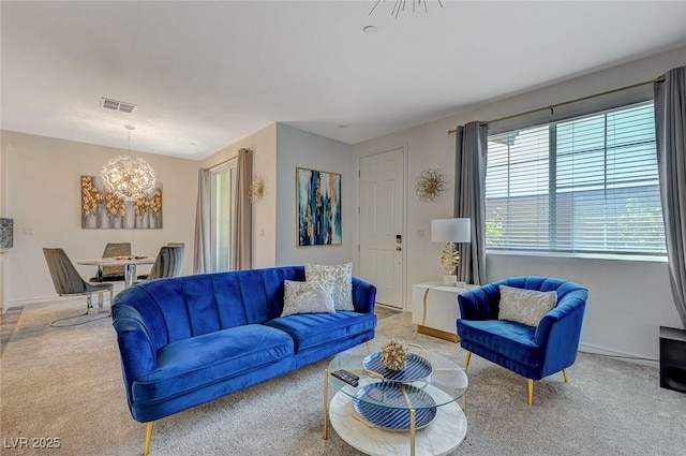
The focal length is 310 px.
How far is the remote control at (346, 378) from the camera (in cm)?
181.0
